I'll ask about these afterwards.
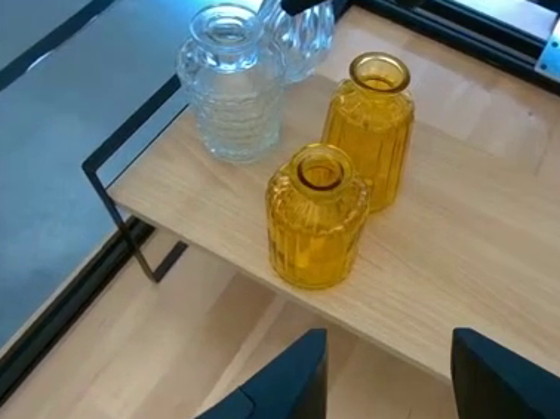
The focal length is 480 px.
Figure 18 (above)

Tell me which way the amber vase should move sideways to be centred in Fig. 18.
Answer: left
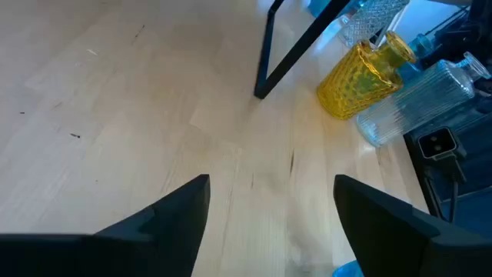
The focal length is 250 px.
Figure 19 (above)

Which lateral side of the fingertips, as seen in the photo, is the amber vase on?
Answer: right
